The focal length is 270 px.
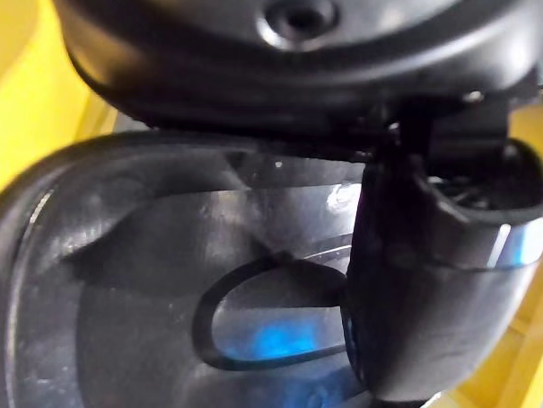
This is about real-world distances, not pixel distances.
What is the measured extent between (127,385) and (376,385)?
2.74 inches

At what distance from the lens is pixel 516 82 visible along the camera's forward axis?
0.144 feet

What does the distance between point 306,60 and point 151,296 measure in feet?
0.233

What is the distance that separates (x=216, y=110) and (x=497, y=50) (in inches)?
1.90

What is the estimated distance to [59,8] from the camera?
46 millimetres

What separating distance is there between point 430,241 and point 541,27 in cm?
3.8

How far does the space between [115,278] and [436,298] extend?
0.252 feet

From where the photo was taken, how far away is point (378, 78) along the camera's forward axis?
47mm

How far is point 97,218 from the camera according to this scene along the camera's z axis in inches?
2.55

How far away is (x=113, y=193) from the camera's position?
6.4 cm

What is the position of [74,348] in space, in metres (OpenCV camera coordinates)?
(-0.047, 0.035, 0.066)

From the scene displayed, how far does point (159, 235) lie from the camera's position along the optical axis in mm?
73

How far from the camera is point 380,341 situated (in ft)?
0.221

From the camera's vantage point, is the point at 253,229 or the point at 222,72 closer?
the point at 222,72

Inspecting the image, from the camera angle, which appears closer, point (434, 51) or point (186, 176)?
point (434, 51)

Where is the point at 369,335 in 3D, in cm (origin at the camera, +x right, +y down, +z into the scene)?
(2.7, 3.6, 7.1)

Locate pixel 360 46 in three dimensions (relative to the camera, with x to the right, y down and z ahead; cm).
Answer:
(1.5, -2.6, 4.5)

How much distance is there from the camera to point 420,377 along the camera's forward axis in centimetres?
6.5

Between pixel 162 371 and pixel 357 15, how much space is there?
99 millimetres

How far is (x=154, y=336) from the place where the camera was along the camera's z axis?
0.079m

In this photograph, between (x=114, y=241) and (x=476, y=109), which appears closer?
(x=476, y=109)
